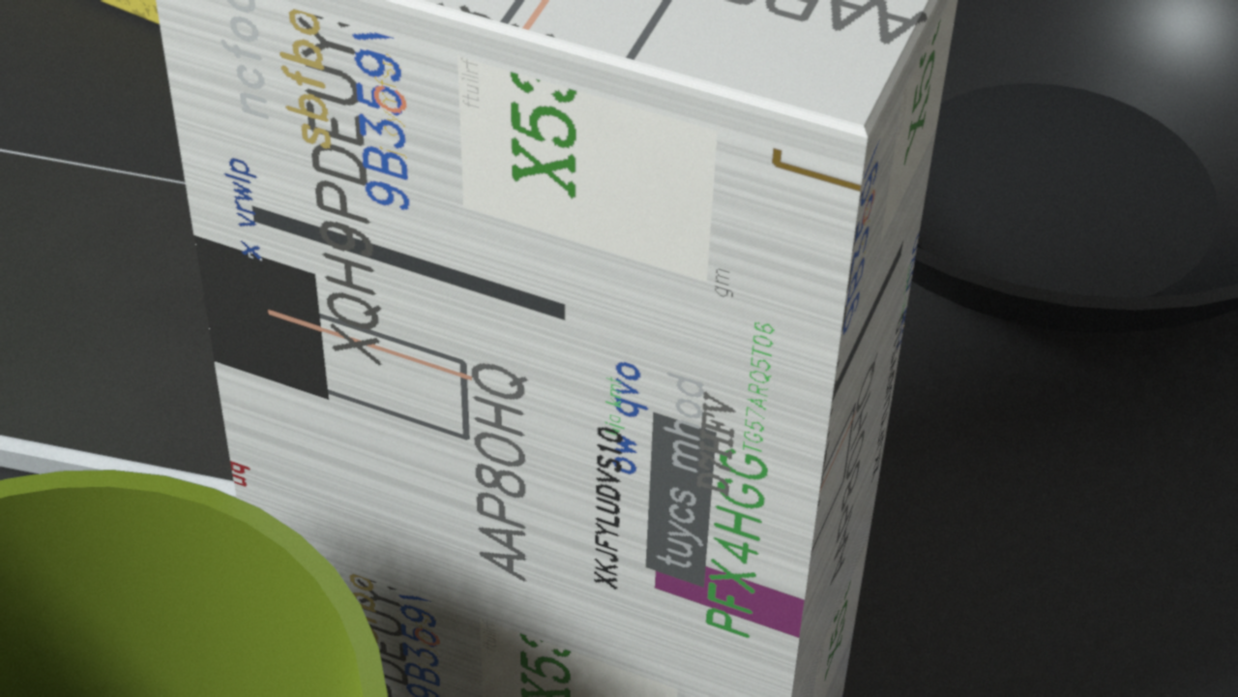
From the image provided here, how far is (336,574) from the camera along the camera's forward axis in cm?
29.6

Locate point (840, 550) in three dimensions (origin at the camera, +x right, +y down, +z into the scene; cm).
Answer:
(3.2, 2.9, 32.5)

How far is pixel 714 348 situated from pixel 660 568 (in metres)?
0.047

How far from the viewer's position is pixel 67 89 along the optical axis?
49.6 centimetres

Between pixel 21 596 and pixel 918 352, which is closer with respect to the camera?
pixel 21 596

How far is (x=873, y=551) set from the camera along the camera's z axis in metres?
0.414

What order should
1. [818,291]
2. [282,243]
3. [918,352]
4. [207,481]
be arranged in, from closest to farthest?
1. [818,291]
2. [282,243]
3. [207,481]
4. [918,352]

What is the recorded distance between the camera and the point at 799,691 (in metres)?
0.328

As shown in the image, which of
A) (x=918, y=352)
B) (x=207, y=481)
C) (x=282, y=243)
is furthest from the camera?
(x=918, y=352)

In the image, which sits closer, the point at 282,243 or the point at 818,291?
the point at 818,291

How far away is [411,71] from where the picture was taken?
0.264 m

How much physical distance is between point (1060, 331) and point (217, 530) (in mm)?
207

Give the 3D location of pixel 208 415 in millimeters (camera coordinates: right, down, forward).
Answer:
(-76, 13, 422)

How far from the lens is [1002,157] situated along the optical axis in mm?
482

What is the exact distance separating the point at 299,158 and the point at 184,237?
0.177 m

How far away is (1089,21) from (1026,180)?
0.046m

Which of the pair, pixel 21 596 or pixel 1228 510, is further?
pixel 1228 510

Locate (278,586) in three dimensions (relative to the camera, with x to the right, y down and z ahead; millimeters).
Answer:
(-46, 32, 305)

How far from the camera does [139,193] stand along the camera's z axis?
462 millimetres

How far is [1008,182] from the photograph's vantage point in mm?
476

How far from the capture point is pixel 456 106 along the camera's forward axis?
0.265 meters

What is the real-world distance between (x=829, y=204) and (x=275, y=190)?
0.077 metres
